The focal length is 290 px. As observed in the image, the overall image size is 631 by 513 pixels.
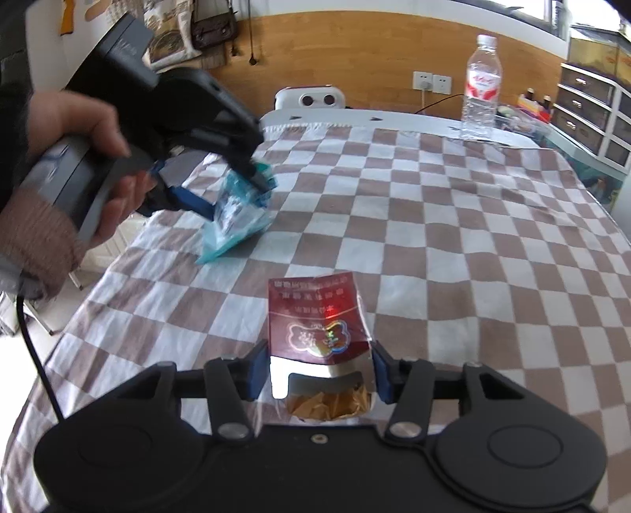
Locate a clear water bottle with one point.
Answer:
[481,91]

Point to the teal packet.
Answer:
(233, 233)

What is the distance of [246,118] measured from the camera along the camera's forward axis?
0.169m

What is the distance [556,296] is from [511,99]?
4.111 ft

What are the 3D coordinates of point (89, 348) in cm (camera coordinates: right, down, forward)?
(-19.0, 6.1, 17.8)

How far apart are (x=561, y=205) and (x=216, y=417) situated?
472mm

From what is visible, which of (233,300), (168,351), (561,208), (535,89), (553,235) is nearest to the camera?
(168,351)

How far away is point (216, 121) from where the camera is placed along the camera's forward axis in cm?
16.2

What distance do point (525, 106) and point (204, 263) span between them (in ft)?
4.457

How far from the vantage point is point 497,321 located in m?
0.191

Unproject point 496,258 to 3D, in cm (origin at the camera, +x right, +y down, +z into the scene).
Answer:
(16.4, -1.5, 24.1)

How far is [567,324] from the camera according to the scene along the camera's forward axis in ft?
0.596

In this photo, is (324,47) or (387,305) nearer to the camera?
(387,305)

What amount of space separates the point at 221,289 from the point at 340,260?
9.9 centimetres

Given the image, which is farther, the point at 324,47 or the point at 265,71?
the point at 265,71

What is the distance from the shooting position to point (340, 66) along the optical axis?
100.4 cm

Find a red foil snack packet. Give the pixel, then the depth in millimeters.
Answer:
(316, 316), 126 millimeters

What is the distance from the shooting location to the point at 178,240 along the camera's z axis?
0.271 meters

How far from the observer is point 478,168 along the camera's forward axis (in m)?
0.374

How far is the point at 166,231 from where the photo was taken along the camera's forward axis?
285 mm
